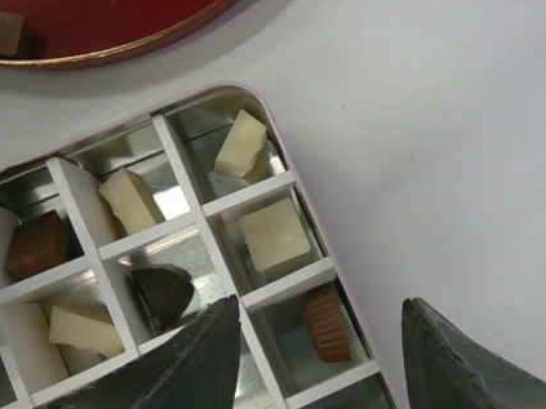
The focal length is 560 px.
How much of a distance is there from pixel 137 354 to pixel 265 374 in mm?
51

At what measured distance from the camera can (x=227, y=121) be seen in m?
0.28

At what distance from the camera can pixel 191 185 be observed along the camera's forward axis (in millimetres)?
237

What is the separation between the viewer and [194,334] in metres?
0.11

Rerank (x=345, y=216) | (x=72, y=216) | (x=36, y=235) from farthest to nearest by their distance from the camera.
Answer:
(x=345, y=216), (x=36, y=235), (x=72, y=216)

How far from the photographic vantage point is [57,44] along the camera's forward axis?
30.2 cm

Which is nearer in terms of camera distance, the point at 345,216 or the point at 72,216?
the point at 72,216

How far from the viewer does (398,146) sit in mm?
289

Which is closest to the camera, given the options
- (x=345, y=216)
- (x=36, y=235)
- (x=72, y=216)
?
(x=72, y=216)

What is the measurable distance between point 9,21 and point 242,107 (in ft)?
0.41

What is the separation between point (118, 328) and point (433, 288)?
0.15 metres

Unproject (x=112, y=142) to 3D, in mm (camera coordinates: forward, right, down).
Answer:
(254, -69, -27)

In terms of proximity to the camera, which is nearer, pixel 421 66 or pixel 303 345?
pixel 303 345

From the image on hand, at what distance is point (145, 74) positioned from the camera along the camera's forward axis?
0.30 m

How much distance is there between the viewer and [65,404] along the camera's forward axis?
0.08 m

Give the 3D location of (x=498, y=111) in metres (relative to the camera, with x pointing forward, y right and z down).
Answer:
(0.291, 0.121, -0.049)

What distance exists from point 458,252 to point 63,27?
0.23 meters

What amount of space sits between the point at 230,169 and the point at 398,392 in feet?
0.44

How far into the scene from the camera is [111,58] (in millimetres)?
286

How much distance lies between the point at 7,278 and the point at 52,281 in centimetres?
2.7

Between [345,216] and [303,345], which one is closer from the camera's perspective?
[303,345]

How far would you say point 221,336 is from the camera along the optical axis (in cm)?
12.1

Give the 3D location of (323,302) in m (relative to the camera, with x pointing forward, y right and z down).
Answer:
(0.248, 0.023, 0.044)
